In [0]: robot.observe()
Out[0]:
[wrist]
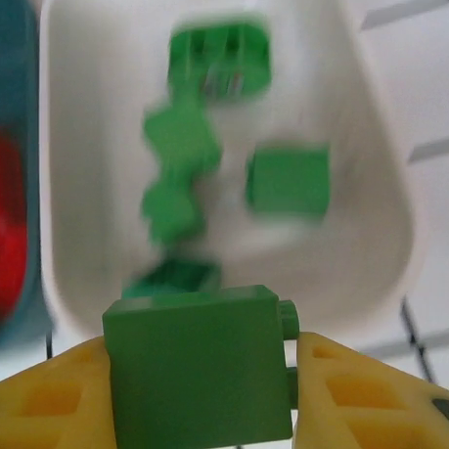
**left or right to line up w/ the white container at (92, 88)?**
left

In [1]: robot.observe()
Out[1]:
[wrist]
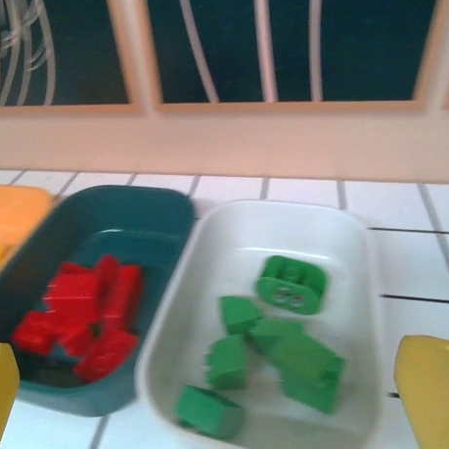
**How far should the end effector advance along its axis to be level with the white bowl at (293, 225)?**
11 inches

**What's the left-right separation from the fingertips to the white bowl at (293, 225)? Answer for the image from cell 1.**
4 inches to the right

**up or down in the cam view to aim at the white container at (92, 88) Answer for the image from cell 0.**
up

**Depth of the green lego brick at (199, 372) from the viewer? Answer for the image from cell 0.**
3 inches

